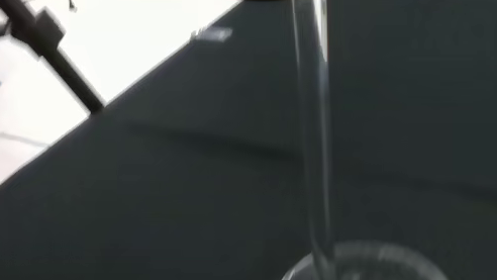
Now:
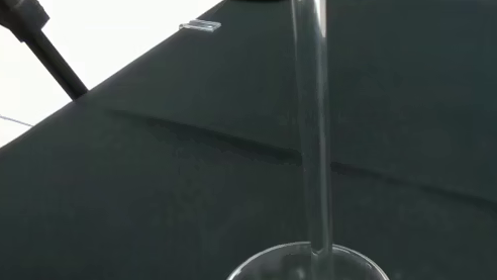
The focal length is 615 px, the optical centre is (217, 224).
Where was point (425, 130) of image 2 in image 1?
[449, 132]
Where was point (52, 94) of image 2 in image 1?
[57, 112]
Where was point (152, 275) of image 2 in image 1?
out of view
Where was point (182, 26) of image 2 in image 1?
[194, 38]
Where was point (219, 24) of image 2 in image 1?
[231, 35]
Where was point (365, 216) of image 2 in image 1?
[395, 220]
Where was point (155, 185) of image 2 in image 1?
[179, 196]
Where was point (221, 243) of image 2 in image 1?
[251, 251]
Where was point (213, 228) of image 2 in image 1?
[242, 237]
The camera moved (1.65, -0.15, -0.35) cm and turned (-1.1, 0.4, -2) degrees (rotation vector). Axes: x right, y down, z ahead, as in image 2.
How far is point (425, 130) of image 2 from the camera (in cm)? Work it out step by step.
In image 1: (449, 132)
Lens distortion: small
Without the rotation = (449, 132) rotated by (1.1, -0.4, 2) degrees = (448, 128)
Parallax in x = 448 - 425 = 23 px
Pixels from centre = 448 - 217 = 231 px
Depth = (focal length * move right - pixels from centre * move ahead) / parallax = (615 * 1.65 - 231 * (-0.35)) / 23 = (1014.75 - (-80.85)) / 23 = 1095.6 / 23 = 47.6 cm
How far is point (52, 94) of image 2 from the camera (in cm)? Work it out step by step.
In image 1: (57, 112)
Lens distortion: small
Without the rotation = (57, 112) rotated by (1.1, -0.4, 2) degrees = (56, 94)
Parallax in x = 56 - 52 = 4 px, too small to triangulate
Depth by eye ≈ 217.2 cm
